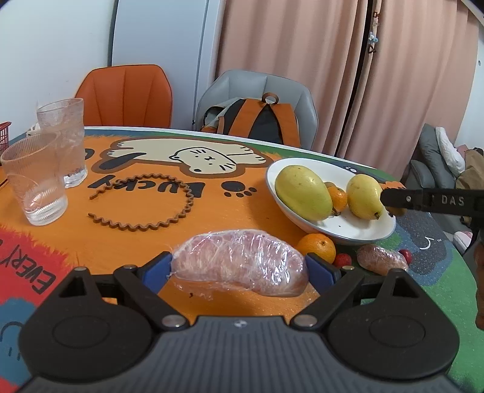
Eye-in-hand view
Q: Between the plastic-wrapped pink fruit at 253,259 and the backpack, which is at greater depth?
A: the backpack
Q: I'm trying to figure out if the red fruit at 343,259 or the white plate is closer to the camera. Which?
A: the red fruit
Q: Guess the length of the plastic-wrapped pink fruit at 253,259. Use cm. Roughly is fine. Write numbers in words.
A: eight centimetres
